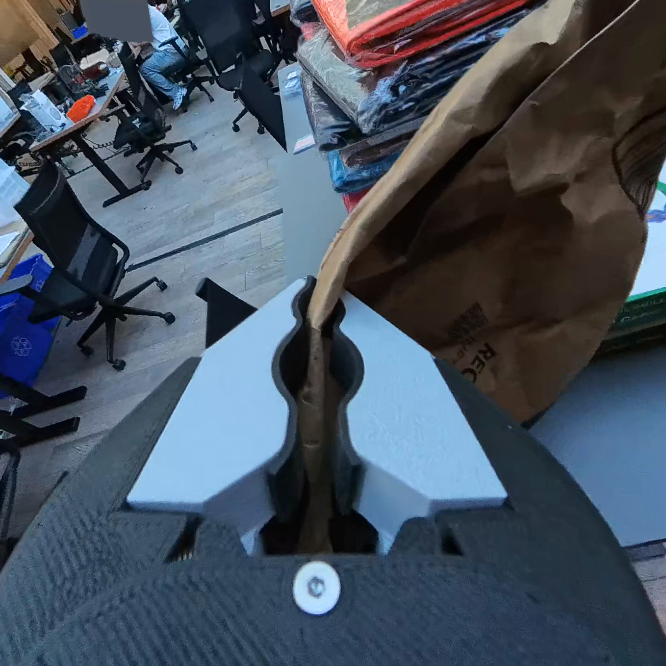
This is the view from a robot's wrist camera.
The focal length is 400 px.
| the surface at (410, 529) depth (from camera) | 2.4 inches |
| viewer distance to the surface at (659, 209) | 19.9 inches |
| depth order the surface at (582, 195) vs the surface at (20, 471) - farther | the surface at (20, 471) |
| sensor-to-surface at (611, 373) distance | 23.0 inches |
